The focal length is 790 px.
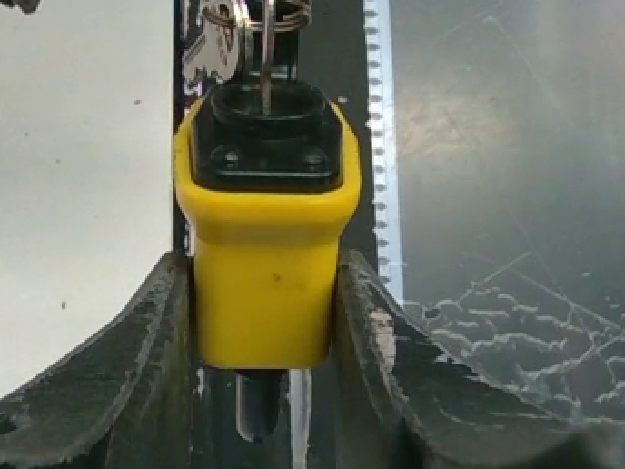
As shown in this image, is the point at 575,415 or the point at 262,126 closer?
the point at 262,126

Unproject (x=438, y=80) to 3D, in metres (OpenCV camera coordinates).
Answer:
(0.078, -0.096, 0.484)

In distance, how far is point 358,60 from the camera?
47.6 centimetres

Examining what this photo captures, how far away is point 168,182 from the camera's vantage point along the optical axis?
1.493 feet

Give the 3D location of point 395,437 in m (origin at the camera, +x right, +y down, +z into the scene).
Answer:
(0.007, 0.017, 0.069)

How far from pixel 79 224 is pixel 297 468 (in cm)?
18.4

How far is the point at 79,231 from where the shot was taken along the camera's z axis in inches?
17.53

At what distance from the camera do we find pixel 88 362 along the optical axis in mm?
91

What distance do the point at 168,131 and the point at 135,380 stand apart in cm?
38.5

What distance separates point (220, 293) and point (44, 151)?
1.171 feet

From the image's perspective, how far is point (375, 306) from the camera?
11.1cm

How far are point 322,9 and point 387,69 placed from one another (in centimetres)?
5.5

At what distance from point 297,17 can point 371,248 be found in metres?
0.337

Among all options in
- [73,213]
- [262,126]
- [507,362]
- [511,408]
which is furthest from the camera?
[507,362]

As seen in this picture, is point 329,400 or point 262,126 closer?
point 262,126

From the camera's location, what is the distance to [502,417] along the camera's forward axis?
0.076 m

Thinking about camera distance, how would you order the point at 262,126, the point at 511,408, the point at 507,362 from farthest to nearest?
1. the point at 507,362
2. the point at 262,126
3. the point at 511,408

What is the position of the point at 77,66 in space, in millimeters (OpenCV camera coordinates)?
(-139, -99, 451)

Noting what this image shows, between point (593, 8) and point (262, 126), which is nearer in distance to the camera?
point (262, 126)

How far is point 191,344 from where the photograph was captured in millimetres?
123

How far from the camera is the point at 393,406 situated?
0.079 metres

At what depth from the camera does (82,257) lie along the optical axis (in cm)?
44.5

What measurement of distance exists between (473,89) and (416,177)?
67 millimetres
